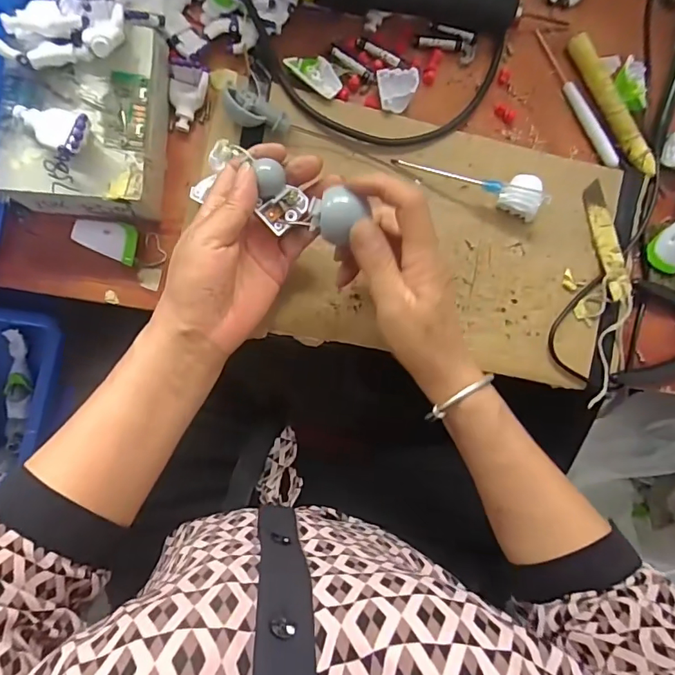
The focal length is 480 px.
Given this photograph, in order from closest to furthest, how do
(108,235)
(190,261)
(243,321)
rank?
1. (190,261)
2. (243,321)
3. (108,235)

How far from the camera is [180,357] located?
0.297 meters

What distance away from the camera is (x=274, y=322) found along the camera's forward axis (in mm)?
372

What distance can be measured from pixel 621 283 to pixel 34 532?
44.9cm

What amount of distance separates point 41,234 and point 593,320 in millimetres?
443

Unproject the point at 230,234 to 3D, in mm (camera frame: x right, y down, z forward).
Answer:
(-66, -64, 296)

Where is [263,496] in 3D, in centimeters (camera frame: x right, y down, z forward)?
(-6.2, 13.3, 39.9)

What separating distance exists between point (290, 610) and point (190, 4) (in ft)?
1.404

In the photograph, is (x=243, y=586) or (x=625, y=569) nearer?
(x=243, y=586)

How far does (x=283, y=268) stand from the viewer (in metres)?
0.335

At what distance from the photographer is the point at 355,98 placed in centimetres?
39.3

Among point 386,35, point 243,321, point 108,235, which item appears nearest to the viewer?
point 243,321

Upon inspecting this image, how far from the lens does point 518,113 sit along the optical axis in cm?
40.2

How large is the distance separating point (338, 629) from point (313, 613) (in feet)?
0.056

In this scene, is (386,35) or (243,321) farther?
(386,35)

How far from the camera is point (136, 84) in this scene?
31.8cm

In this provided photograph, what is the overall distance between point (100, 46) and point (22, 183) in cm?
10.1

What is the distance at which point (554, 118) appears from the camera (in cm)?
41.0

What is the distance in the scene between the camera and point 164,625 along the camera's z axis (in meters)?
0.191

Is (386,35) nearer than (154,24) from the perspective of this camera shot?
No

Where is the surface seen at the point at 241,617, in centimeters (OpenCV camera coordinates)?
(-4.0, 11.8, 20.0)

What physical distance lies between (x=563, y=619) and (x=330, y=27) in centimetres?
46.2

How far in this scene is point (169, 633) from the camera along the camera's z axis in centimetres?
18.7
